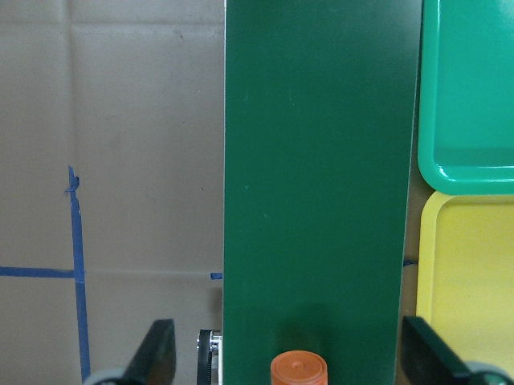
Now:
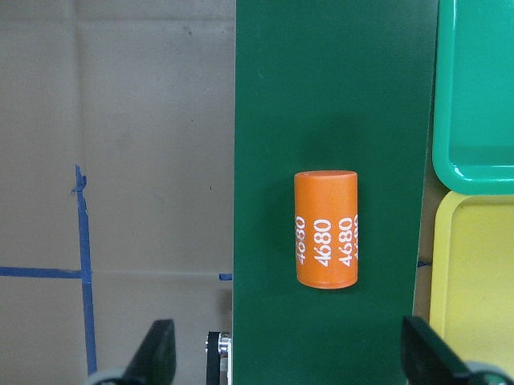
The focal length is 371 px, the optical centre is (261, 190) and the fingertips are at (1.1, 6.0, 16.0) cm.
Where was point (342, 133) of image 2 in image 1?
[328, 138]
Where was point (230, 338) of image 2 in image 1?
[221, 336]
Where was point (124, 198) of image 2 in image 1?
[117, 198]
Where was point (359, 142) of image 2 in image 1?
[344, 146]
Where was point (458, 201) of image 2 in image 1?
[443, 201]
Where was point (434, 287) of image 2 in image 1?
[420, 286]
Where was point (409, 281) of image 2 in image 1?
[394, 279]
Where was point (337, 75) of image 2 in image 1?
[323, 82]
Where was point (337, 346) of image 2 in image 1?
[326, 345]
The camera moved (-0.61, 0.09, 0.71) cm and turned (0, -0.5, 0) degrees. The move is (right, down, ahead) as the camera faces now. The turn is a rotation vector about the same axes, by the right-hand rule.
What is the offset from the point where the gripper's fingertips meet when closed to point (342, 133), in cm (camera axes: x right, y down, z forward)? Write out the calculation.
Same point in image 1: (328, 138)
Lens distortion: small, but the parallax is too slight for a reliable depth
Depth ≈ 28.4 cm
Right of the camera = (x − centre x) × depth / focal length = (342 − 261) × 28.4 / 371 = 6.2 cm
Down from the camera = (y − centre y) × depth / focal length = (133 − 190) × 28.4 / 371 = -4.4 cm
Offset = (right, down, depth) − fingertips = (6.2, -4.4, 28.4) − (1.1, 6.0, 16.0) = (5.1, -10.4, 12.4) cm
Is that point where the fingertips would close? no
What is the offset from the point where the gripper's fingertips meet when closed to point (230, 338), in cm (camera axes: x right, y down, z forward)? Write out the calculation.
Same point in image 1: (221, 336)
Lens distortion: small
Corrected for the turn = (221, 336) rotated by (0, 0.5, 0) degrees = (224, 336)
Shift in x = 224 − 230 = -6 px, too small to triangulate
Depth ≈ 31.6 cm
Right of the camera = (x − centre x) × depth / focal length = (230 − 261) × 31.6 / 371 = -2.6 cm
Down from the camera = (y − centre y) × depth / focal length = (338 − 190) × 31.6 / 371 = 12.6 cm
Offset = (right, down, depth) − fingertips = (-2.6, 12.6, 31.6) − (1.1, 6.0, 16.0) = (-3.7, 6.6, 15.6) cm
Is that point where the fingertips would close? no
